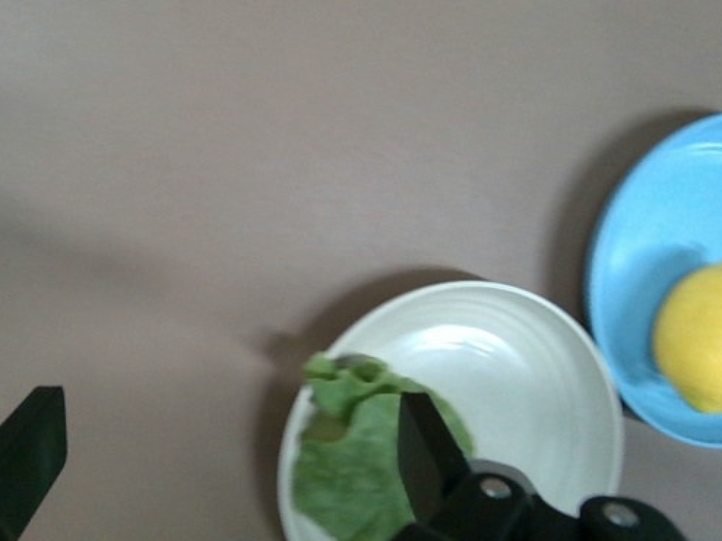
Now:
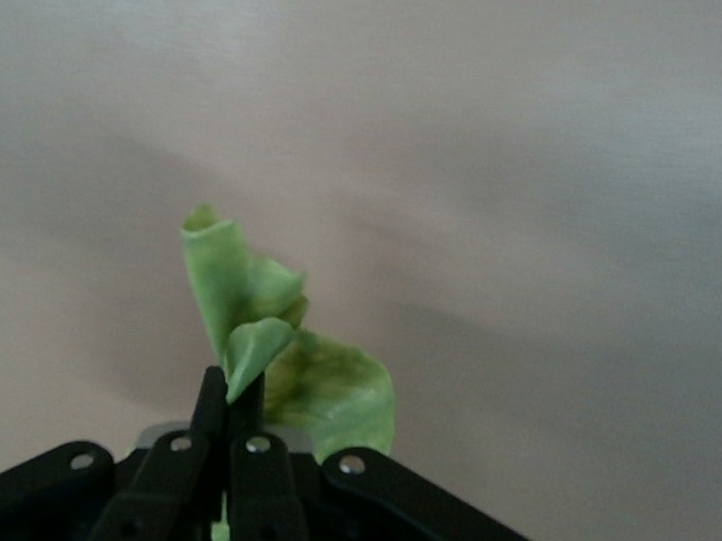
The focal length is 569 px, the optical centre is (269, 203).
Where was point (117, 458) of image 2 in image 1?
on the gripper
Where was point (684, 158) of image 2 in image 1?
out of view
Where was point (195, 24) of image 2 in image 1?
out of view
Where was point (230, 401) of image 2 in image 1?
on the gripper
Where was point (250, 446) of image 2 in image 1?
on the gripper
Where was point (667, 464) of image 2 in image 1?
out of view
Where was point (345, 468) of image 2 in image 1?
on the gripper
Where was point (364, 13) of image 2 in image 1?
out of view
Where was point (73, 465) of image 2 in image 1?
on the gripper
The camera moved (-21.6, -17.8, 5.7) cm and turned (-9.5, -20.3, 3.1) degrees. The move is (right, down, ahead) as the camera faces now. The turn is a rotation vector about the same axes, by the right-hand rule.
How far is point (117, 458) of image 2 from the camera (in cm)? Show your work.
Match in image 1: it moves with the camera, so can't triangulate
Depth by eye ≈ 29.0 cm
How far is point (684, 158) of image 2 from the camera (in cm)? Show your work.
Match in image 1: out of view, so can't triangulate
Depth by eye ≈ 21.4 cm
